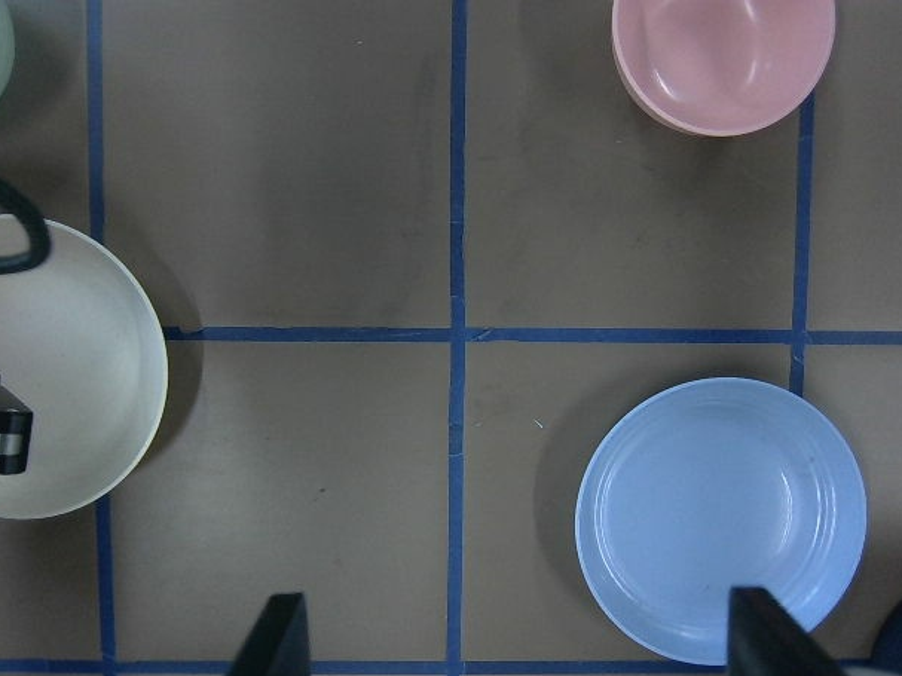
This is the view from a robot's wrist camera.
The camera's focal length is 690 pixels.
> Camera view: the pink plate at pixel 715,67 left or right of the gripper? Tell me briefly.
Right, as far as I can tell.
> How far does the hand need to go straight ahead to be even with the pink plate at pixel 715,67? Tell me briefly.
About 33 cm, forward only.
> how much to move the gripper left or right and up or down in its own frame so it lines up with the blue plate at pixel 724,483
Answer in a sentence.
The gripper should go 17 cm right and 7 cm down.
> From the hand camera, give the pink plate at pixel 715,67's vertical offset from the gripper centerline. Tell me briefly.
22 cm up in the tool frame.
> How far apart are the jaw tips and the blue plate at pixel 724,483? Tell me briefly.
37 cm away.
